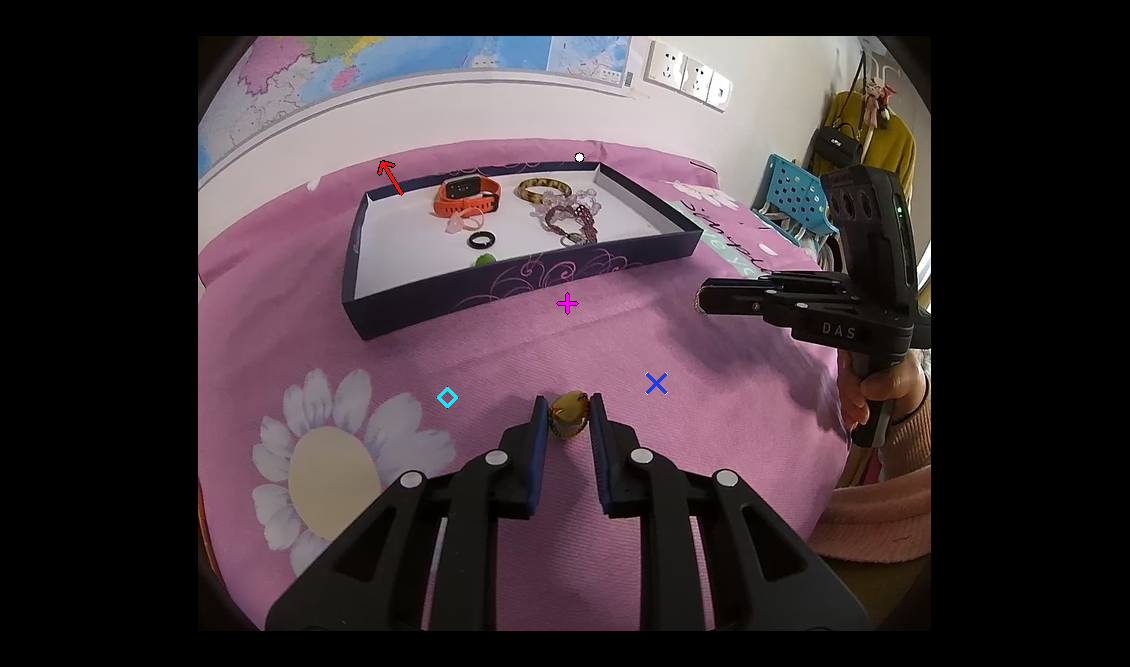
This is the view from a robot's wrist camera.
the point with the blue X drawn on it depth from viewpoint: 0.156 meters
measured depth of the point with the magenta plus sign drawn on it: 0.187 meters
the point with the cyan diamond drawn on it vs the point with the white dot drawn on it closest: the point with the cyan diamond drawn on it
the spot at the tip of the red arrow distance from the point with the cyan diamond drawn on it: 0.335 meters
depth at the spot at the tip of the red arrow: 0.257 meters
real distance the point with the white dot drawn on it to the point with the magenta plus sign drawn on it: 0.324 meters
